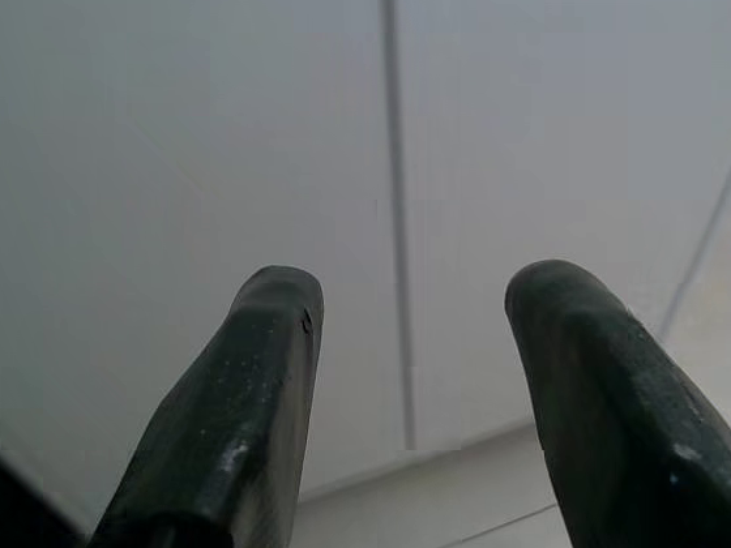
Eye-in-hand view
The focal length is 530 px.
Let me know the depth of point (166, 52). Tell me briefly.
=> Somewhere near 33.5 centimetres.
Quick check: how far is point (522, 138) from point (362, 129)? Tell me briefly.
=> Around 15.2 centimetres, point to point.
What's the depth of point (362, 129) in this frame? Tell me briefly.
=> Estimated at 41.2 centimetres.
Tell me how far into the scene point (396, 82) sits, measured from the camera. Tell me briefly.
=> 39.5 centimetres from the camera.
